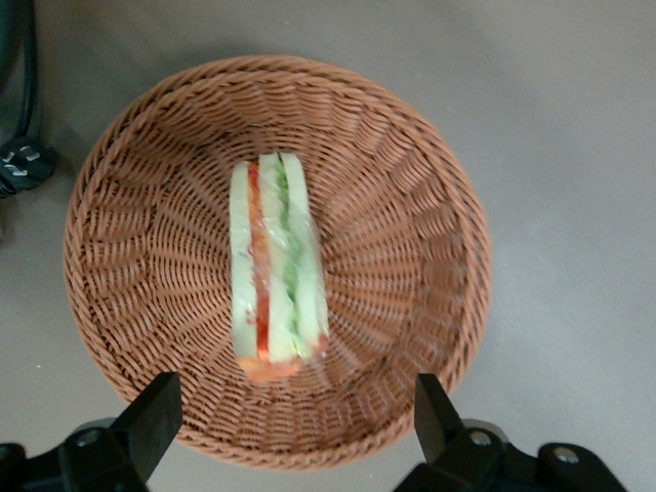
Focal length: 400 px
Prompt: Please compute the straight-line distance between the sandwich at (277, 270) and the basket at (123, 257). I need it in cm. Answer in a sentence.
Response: A string stretched from the sandwich at (277, 270) to the basket at (123, 257) would measure 14.9 cm.

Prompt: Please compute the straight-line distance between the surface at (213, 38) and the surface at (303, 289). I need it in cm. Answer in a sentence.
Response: A string stretched from the surface at (213, 38) to the surface at (303, 289) would measure 20.2 cm.

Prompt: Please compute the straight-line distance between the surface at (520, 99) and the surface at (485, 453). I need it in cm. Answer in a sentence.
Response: A string stretched from the surface at (520, 99) to the surface at (485, 453) would measure 26.9 cm.

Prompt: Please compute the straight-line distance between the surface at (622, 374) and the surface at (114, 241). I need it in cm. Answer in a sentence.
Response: A string stretched from the surface at (622, 374) to the surface at (114, 241) would measure 42.1 cm.

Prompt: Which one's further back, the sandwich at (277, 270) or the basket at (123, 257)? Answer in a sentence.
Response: Comparing how far the sandwich at (277, 270) and the basket at (123, 257) are from the camera, the farther is the basket.

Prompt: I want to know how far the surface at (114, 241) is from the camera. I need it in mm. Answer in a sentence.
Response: Seen from the camera, the surface at (114, 241) lies at a depth of 294 mm.

